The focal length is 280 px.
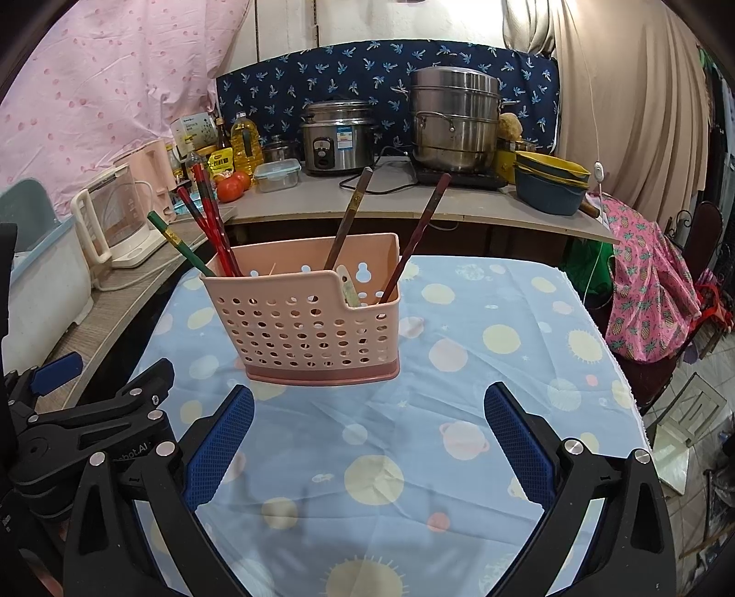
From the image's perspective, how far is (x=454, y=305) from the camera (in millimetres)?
403

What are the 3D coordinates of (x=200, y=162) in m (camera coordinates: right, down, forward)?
(-0.613, -0.533, 0.803)

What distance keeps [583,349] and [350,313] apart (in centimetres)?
32.8

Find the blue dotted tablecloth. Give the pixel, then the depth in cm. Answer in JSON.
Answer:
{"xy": [460, 376], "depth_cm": 30.6}

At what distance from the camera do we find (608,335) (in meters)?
0.625

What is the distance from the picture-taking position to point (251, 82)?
2.794 ft

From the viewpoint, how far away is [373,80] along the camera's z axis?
0.839 meters

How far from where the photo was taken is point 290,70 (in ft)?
2.696

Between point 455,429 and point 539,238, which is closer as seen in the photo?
point 455,429

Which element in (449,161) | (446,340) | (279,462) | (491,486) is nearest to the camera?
(491,486)

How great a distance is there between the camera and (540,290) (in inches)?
16.56

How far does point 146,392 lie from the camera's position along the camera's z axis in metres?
0.097

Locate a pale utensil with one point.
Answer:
(347,288)

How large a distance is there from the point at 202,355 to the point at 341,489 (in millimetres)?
264

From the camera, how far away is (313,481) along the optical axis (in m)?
0.225

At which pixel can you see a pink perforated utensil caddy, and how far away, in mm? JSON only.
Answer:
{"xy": [307, 317], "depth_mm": 251}

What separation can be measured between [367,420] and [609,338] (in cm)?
79.6

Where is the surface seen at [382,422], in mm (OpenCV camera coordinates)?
(13, 114, 270)

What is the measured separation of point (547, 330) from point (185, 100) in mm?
1372

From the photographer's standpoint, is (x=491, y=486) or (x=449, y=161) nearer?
(x=491, y=486)
